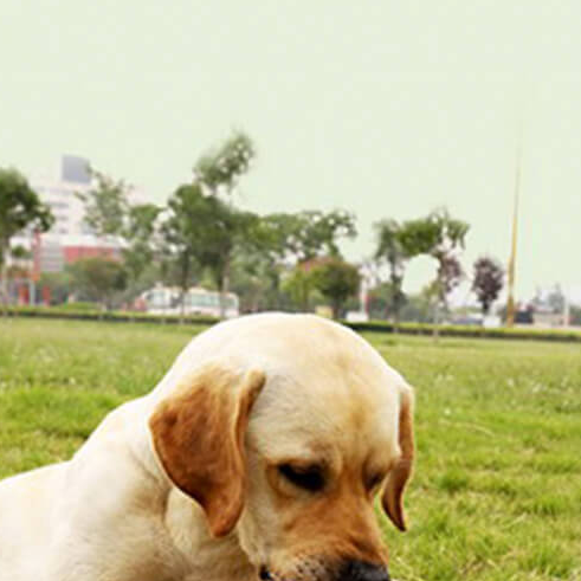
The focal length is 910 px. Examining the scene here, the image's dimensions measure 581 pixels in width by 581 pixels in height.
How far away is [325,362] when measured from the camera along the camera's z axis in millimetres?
2592

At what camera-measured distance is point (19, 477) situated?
356 centimetres

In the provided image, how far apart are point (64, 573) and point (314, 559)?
880 millimetres

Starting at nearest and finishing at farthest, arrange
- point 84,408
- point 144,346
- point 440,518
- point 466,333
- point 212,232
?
1. point 440,518
2. point 84,408
3. point 144,346
4. point 212,232
5. point 466,333

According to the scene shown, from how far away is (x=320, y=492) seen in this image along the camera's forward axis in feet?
8.01

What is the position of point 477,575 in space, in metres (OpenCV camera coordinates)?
(0.87, 1.32, 4.16)

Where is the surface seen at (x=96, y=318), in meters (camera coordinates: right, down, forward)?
(-12.98, 1.94, 61.11)

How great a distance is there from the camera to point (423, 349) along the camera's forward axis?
92.7 ft

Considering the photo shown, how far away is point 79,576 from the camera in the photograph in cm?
274

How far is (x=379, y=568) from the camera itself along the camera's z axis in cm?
231

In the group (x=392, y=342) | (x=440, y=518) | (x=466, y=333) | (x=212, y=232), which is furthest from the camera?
(x=466, y=333)

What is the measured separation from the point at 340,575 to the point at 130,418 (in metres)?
1.05

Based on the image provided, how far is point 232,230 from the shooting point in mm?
55328

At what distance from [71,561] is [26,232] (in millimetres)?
56566

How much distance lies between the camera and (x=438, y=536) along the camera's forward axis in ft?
15.7

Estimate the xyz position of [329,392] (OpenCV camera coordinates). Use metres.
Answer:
(0.11, 0.28, 2.50)

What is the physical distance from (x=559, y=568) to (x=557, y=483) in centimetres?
199

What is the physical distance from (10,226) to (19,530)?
170 ft

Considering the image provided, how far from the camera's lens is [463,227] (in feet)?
143

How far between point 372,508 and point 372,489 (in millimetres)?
56

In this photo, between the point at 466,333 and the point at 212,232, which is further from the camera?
the point at 466,333

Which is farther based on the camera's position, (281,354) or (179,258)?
(179,258)

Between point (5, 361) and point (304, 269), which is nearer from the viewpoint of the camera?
point (5, 361)
